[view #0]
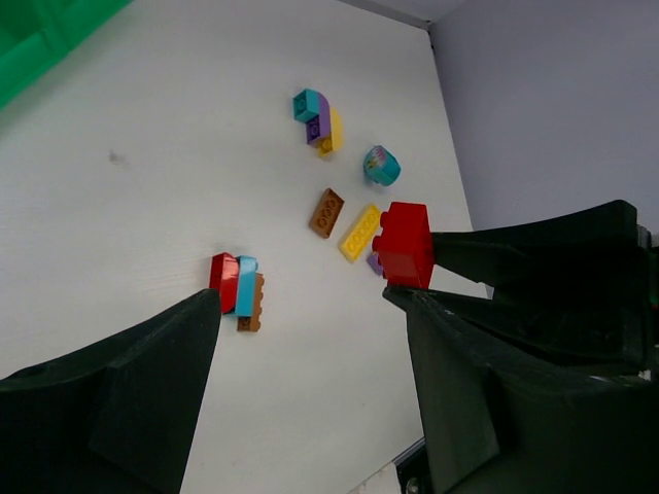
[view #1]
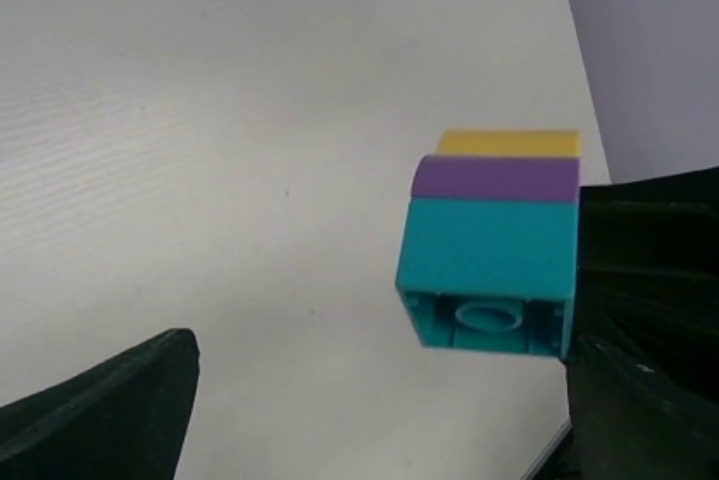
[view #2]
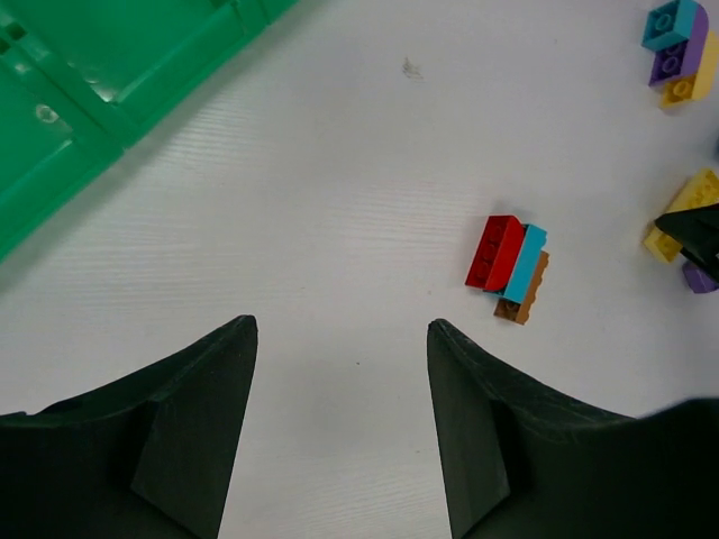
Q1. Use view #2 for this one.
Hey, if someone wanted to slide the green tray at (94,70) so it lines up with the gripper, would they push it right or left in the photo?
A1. right

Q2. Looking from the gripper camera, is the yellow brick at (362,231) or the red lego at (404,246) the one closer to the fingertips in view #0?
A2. the red lego

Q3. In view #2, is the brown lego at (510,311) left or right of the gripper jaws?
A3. right

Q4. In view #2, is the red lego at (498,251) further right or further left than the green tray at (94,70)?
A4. right

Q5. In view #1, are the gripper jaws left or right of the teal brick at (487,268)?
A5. left

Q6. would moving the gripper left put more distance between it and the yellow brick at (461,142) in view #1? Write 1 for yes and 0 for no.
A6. 1

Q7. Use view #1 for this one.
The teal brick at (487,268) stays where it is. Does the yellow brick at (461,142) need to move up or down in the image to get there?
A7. down

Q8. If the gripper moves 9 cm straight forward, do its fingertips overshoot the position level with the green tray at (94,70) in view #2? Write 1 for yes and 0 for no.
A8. 0

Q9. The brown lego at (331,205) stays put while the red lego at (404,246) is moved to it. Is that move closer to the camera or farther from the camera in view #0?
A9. farther

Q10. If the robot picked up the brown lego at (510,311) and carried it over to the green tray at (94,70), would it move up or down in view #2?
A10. up

